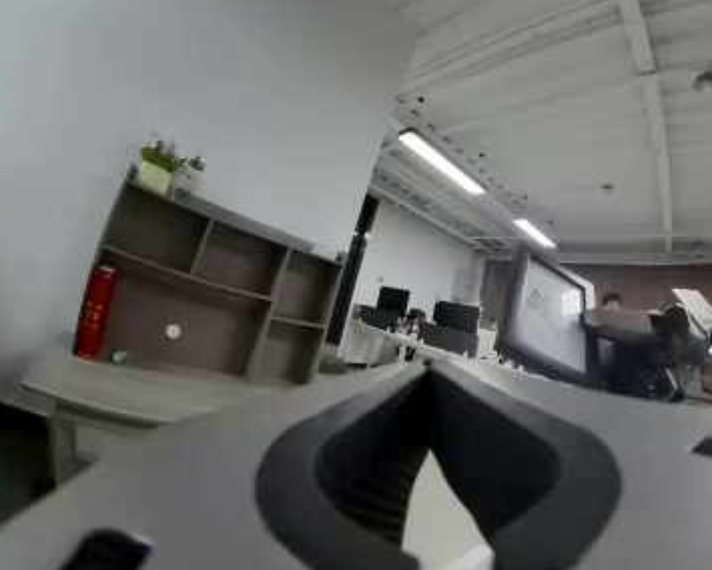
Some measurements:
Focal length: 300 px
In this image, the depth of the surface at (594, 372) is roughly 25 cm.
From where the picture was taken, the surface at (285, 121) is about 121 cm away.
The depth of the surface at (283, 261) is 118 cm.
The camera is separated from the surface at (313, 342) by 136 cm.
